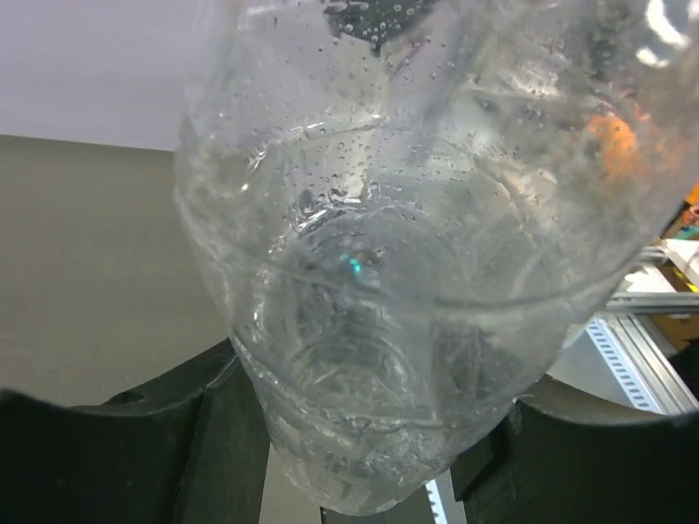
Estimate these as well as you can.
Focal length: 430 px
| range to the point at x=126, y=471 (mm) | 53 |
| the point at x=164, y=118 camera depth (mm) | 741 |
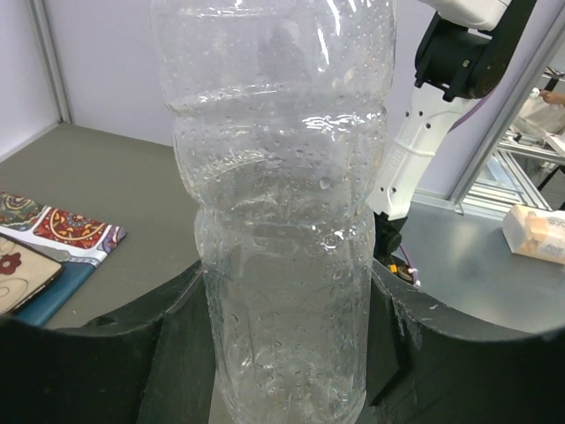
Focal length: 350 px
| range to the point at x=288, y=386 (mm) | 119 |
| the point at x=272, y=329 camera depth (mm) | 111 |
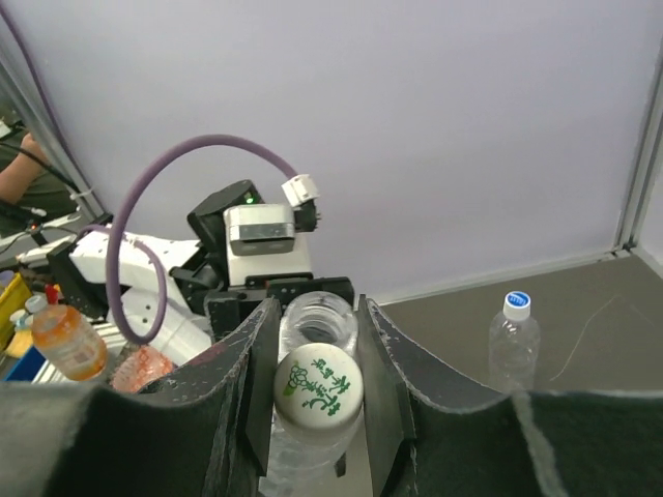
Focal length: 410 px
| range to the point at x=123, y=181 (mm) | 736 |
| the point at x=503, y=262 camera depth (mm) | 886 |
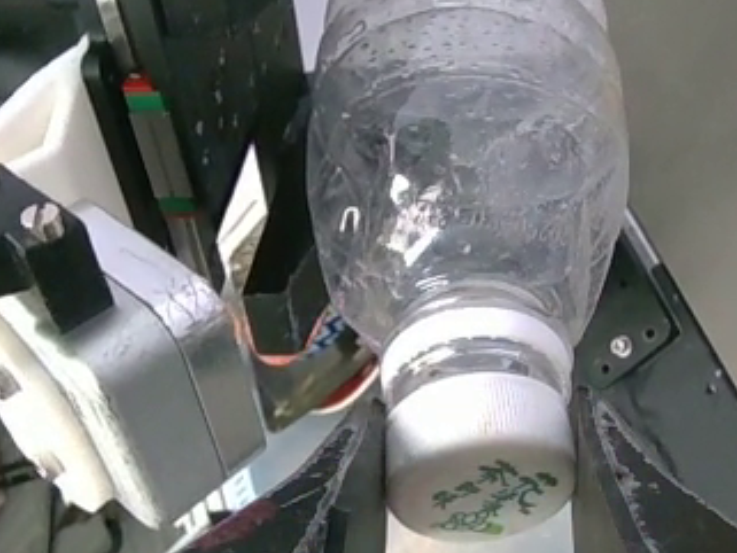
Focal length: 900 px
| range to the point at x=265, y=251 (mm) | 210 |
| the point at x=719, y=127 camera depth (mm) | 536 |
